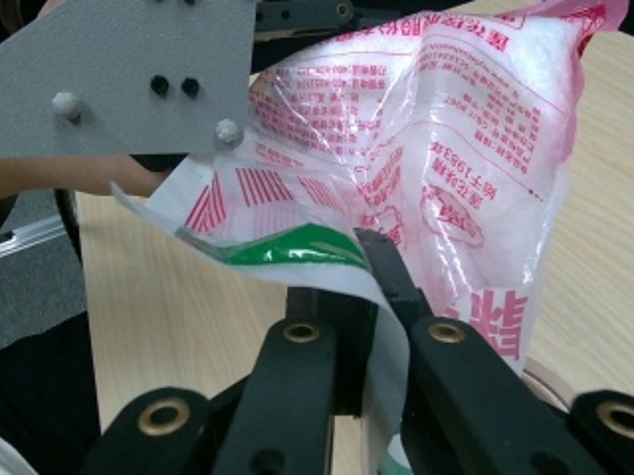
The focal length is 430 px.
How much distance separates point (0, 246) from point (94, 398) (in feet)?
4.32

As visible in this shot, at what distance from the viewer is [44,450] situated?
331mm

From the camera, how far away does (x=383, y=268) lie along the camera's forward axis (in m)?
0.09

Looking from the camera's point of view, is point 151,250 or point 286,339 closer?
point 286,339

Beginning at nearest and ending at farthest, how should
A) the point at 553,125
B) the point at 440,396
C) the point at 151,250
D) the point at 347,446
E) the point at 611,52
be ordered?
the point at 440,396, the point at 553,125, the point at 347,446, the point at 151,250, the point at 611,52

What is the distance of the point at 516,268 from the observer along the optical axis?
0.461 feet

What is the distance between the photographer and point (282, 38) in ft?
0.55

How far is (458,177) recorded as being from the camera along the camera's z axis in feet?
0.47

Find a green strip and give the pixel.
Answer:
(290, 246)

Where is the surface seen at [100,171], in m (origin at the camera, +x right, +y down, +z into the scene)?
(-0.098, -0.030, 0.192)

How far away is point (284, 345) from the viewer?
2.74 inches

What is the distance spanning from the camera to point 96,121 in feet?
0.31

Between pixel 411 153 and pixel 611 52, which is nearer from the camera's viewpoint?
pixel 411 153

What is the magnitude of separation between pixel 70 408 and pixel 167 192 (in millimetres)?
330

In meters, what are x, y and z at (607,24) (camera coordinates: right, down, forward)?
(0.116, -0.085, 0.171)

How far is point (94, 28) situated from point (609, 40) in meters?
0.55

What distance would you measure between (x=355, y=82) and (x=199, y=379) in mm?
202

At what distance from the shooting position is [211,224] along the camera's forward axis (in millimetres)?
94
